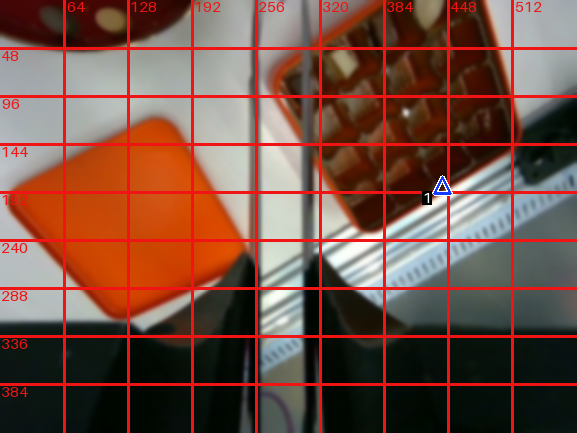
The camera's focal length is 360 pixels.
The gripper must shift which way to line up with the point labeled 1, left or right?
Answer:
right
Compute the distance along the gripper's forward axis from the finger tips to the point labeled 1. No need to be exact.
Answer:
approx. 169 mm
